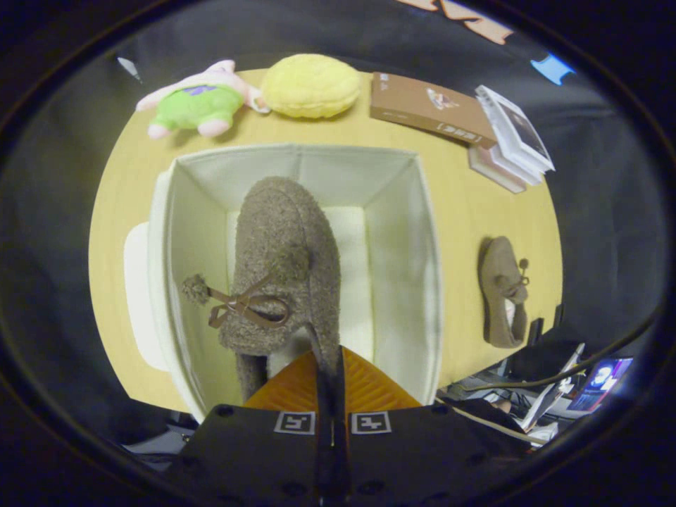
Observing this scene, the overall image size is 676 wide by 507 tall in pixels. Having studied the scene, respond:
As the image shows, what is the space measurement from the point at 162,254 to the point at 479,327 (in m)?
0.477

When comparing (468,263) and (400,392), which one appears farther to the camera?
(468,263)

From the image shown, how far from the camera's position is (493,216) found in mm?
395

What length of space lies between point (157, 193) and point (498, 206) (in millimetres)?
559

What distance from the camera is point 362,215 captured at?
307 mm

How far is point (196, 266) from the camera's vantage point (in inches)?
6.89

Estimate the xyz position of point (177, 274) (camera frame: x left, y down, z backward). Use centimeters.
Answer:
(11.9, 1.7, -14.1)

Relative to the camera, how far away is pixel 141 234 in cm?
26.3

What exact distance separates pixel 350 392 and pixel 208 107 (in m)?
0.375

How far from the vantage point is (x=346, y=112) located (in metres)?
0.351

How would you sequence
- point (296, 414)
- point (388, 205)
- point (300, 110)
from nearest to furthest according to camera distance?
point (296, 414)
point (388, 205)
point (300, 110)

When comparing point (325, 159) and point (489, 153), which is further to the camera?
point (489, 153)

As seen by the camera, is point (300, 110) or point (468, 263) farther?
point (468, 263)

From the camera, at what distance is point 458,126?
1.078 ft

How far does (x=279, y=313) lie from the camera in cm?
10.2

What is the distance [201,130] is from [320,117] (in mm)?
202

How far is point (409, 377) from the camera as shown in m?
0.178

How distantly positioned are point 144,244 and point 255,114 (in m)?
0.307

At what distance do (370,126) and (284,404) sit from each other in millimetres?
448

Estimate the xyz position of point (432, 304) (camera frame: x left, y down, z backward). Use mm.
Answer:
(-69, 43, -157)

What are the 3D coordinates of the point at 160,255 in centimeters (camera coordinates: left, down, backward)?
(12.0, 0.0, -12.3)

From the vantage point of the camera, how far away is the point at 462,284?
1.166 feet

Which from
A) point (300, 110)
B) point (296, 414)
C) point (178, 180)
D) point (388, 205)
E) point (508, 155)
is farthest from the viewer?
point (508, 155)
